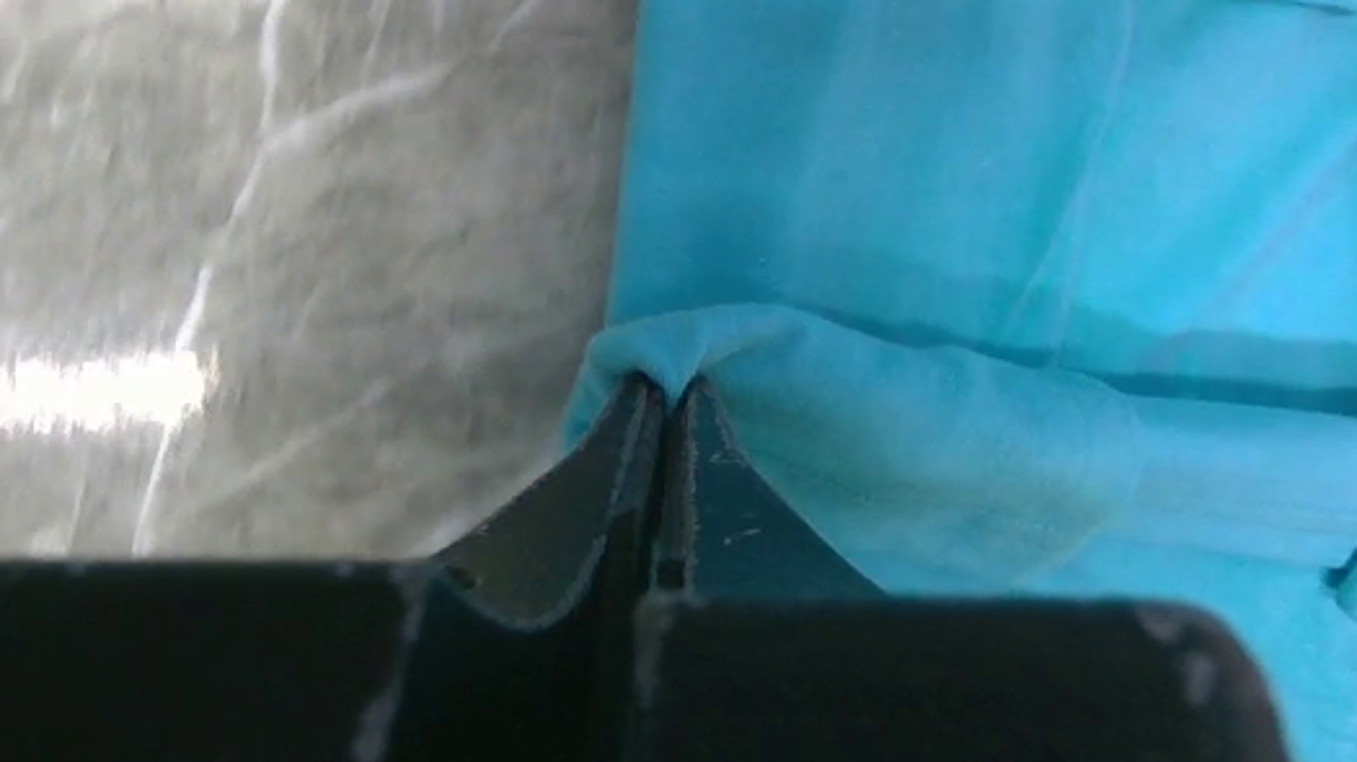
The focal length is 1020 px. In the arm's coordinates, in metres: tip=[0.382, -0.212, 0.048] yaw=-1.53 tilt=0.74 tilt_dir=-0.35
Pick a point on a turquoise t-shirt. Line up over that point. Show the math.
Turquoise t-shirt: at (1084, 197)
Going straight down, the gripper lands at: (628, 345)
Offset right in the picture ≈ 0.089 m
Offset up in the picture ≈ 0.023 m
Picture right, in the arm's axes = (cos(yaw), sin(yaw)) = (cos(-1.53), sin(-1.53)) = (0.041, -0.999)
Picture up, in the arm's axes = (-sin(yaw), cos(yaw)) = (0.999, 0.041)
Move = offset right * picture right + offset up * picture up = 0.089 * (0.041, -0.999) + 0.023 * (0.999, 0.041) = (0.027, -0.088) m
Target = tip + move = (0.382, -0.212) + (0.027, -0.088) = (0.409, -0.300) m
Length of the move = sqrt(0.027^2 + (-0.088)^2) = 0.092 m
Already lined up (within 0.02 m)? 0.092 >= 0.02, so no
